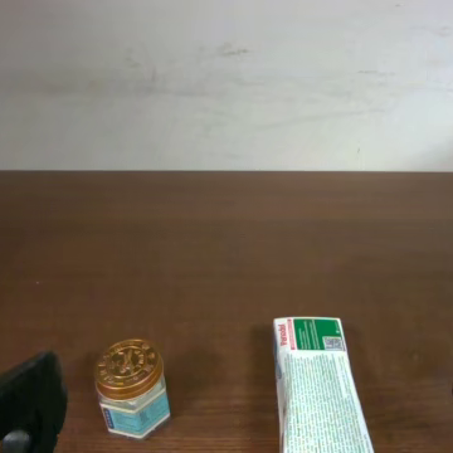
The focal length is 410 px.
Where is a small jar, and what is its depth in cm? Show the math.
Position in the image: (131, 384)
Endpoints: (98, 394), (165, 385)
Span in the image = √((165 − 98)² + (394 − 385)²) = 68 px
Physical span ≈ 3.9 cm
Depth = focal length × physical span / span in the image = 410 × 3.9 / 68 = 23.5 cm
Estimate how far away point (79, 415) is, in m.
0.271
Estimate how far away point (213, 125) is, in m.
0.593
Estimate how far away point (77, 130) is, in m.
0.597
